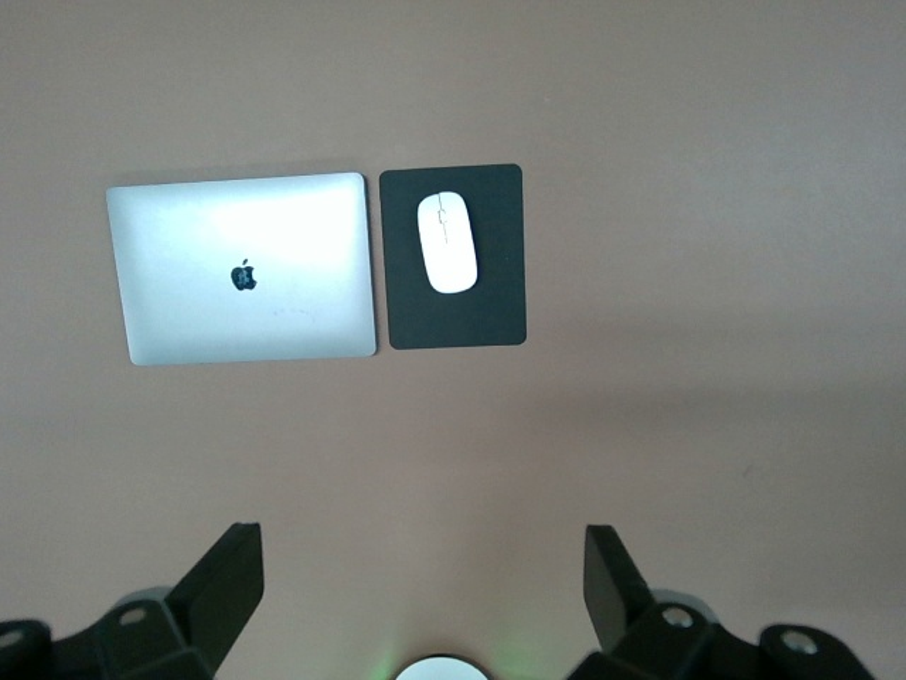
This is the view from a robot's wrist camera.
- will need to grip the silver laptop, how wide is it
A. 14.5 centimeters
B. 30.9 centimeters
C. 21.1 centimeters
D. 9.9 centimeters
- C. 21.1 centimeters
- For a 2.4 centimeters opening, is the white mouse narrow enough?
A. Yes
B. No
- B. No
- ok so the white mouse or the silver laptop, which is the big one
A. the white mouse
B. the silver laptop
- B. the silver laptop
- Guess how far the silver laptop is from the lens.
A. 30.2 centimeters
B. 289.9 centimeters
C. 64.2 centimeters
D. 136.4 centimeters
- C. 64.2 centimeters
